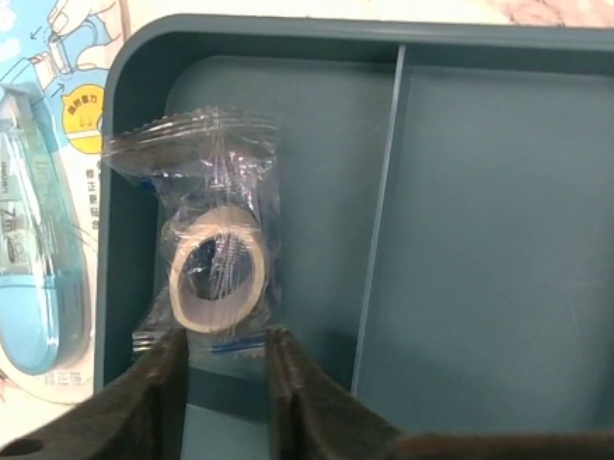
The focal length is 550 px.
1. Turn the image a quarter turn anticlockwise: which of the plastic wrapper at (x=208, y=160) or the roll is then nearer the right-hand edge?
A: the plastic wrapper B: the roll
B
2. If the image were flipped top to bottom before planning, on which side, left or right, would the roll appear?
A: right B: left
B
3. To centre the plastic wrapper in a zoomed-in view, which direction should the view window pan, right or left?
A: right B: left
B
